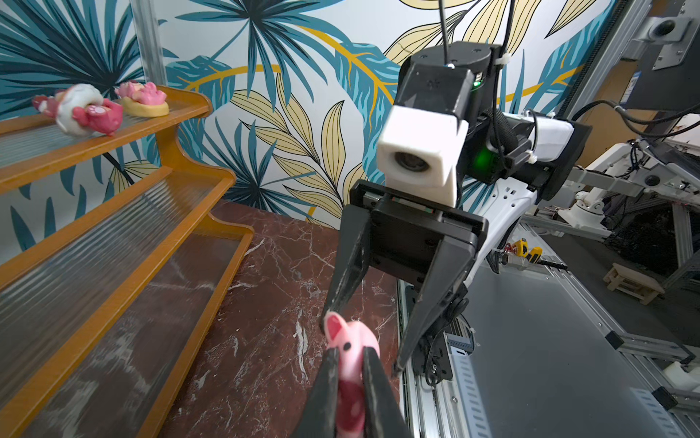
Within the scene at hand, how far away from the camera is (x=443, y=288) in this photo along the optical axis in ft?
0.479

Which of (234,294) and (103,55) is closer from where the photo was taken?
(234,294)

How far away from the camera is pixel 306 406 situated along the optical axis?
0.066 metres

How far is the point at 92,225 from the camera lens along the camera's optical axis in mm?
354

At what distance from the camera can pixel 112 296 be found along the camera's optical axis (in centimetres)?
27.2

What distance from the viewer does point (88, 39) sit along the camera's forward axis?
50.1cm

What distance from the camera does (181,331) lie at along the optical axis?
0.412 metres

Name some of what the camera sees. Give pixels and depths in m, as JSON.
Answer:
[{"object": "piglet", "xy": [350, 352], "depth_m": 0.091}]

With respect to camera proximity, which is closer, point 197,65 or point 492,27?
point 492,27

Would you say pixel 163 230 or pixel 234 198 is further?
pixel 234 198

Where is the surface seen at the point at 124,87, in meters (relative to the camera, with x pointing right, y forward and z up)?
(-0.319, 0.348, 0.174)

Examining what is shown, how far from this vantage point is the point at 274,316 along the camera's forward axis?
0.476 meters

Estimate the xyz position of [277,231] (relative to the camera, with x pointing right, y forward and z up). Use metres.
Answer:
(-0.202, 0.687, -0.036)

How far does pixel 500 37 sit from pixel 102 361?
0.903 m

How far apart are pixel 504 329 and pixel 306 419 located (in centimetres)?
64.5

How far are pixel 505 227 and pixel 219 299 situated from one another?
0.529 metres

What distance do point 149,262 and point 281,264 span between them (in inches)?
11.54

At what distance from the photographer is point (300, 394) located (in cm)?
37.6
